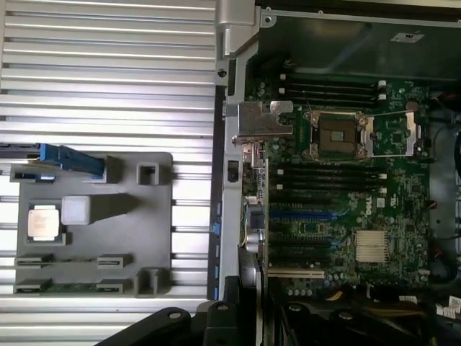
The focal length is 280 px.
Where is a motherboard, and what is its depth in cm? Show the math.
Location: (348, 207)
Opposite edges: (338, 76), (338, 287)
Size in the image = 287 - 76 = 211 px
Actual size ~ 30.9 cm
Distance from the camera = focal length * actual size / size in the image = 280 * 30.9 / 211 = 41.0 cm
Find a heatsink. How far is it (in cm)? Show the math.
Location: (372, 250)
Opposite edges: (372, 231), (372, 262)
Size in the image = 262 - 231 = 31 px
Actual size ~ 4.5 cm
Distance from the camera = focal length * actual size / size in the image = 280 * 4.5 / 31 = 40.6 cm
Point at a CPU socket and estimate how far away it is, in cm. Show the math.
Location: (336, 130)
Opposite edges: (310, 134), (361, 134)
Size in the image = 361 - 310 = 51 px
Actual size ~ 7.6 cm
Distance from the camera = focal length * actual size / size in the image = 280 * 7.6 / 51 = 41.7 cm
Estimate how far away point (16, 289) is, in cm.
37.5
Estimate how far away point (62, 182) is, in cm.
41.1
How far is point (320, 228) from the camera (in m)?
0.41
